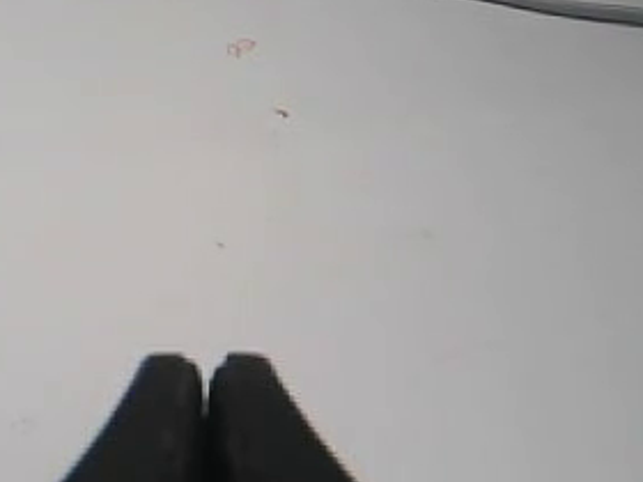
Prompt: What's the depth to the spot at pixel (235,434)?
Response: ~9.7 centimetres.

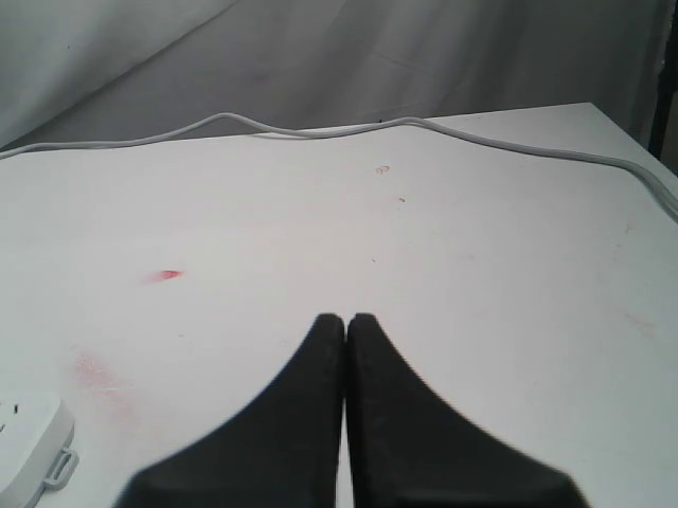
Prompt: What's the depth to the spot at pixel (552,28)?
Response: ~87.5 centimetres.

